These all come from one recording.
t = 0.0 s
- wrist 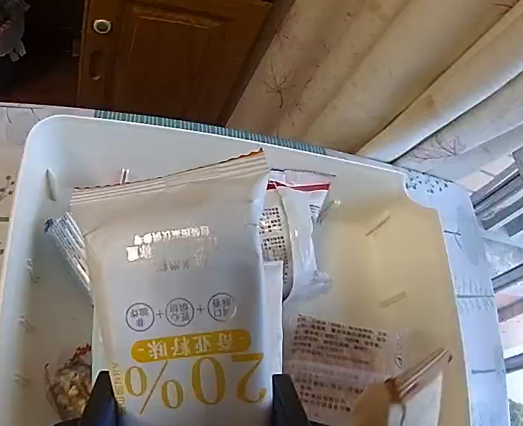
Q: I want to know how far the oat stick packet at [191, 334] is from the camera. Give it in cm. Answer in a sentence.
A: The depth at the oat stick packet at [191, 334] is 10.0 cm.
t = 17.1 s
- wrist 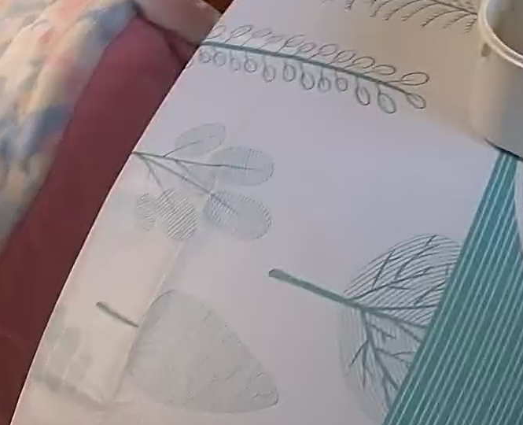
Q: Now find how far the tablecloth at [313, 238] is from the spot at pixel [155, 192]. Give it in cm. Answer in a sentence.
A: Going straight from the spot at pixel [155, 192] to the tablecloth at [313, 238] covers 9.9 cm.
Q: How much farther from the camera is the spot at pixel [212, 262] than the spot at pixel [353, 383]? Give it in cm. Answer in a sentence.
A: In this image, the spot at pixel [212, 262] is behind the spot at pixel [353, 383] by roughly 3.9 cm.
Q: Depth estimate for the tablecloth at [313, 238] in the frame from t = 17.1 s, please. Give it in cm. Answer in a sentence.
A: Looking through the camera, the tablecloth at [313, 238] in the frame from t = 17.1 s is about 25.1 cm away.
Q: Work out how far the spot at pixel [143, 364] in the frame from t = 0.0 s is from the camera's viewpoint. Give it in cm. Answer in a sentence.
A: Seen from the camera, the spot at pixel [143, 364] in the frame from t = 0.0 s lies at a depth of 9.8 cm.
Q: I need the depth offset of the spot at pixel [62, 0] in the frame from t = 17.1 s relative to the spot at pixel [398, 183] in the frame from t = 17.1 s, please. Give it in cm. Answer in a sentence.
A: The spot at pixel [62, 0] in the frame from t = 17.1 s is farther from the camera than the spot at pixel [398, 183] in the frame from t = 17.1 s by 29.2 cm.
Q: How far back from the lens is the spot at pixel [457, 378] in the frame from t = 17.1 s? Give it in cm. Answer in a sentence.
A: In camera coordinates, the spot at pixel [457, 378] in the frame from t = 17.1 s has a depth of 21.0 cm.
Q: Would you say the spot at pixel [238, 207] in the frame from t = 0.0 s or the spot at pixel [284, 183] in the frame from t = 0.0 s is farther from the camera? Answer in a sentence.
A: Given the spot at pixel [238, 207] in the frame from t = 0.0 s and the spot at pixel [284, 183] in the frame from t = 0.0 s, the farther one from the lens is the spot at pixel [284, 183] in the frame from t = 0.0 s.
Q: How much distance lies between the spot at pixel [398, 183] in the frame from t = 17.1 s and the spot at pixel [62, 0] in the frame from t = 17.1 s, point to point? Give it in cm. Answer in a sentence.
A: The segment joining the spot at pixel [398, 183] in the frame from t = 17.1 s and the spot at pixel [62, 0] in the frame from t = 17.1 s has a length of 51.2 cm.
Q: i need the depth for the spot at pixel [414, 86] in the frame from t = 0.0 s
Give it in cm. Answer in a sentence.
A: The spot at pixel [414, 86] in the frame from t = 0.0 s lies at roughly 40.3 cm from the camera.
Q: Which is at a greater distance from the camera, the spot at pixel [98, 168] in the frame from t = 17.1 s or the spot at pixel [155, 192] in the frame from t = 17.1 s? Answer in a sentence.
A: Given the spot at pixel [98, 168] in the frame from t = 17.1 s and the spot at pixel [155, 192] in the frame from t = 17.1 s, the farther one from the lens is the spot at pixel [98, 168] in the frame from t = 17.1 s.
